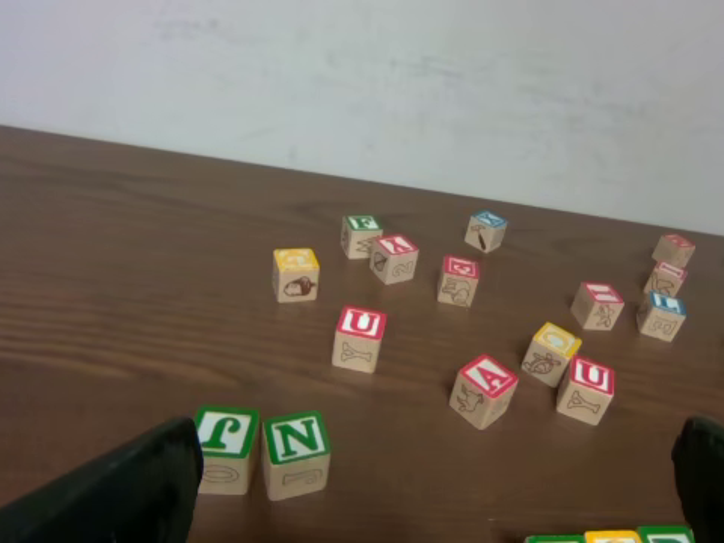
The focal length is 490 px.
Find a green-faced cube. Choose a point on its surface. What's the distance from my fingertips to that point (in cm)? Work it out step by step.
Where the fingertips would meet: at (427, 445), depth ≈ 9.5 cm
Green-faced cube: at (227, 424), depth ≈ 24.4 cm
Ahead = object depth − fingertip depth = 24.4 − 9.5 = 14.9 cm
Right of the fingertips ≈ -10.2 cm
Down from the fingertips ≈ 4.2 cm
Straight-line distance = √(ahead² + right² + down²) = √(14.9² + (-10.2)² + 4.2²) = 18.5 cm
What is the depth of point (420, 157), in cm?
59.9
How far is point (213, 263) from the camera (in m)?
0.404
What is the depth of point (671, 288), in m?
0.492
